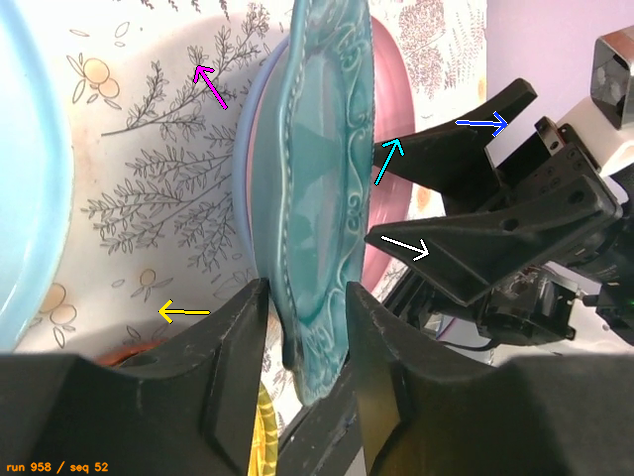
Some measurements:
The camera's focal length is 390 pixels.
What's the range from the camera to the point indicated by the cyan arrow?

approx. 28.9 cm

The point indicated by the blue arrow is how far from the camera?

approx. 27.5 cm

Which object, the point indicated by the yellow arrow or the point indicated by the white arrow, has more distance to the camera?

the point indicated by the white arrow

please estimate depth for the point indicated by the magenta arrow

approx. 19.3 cm

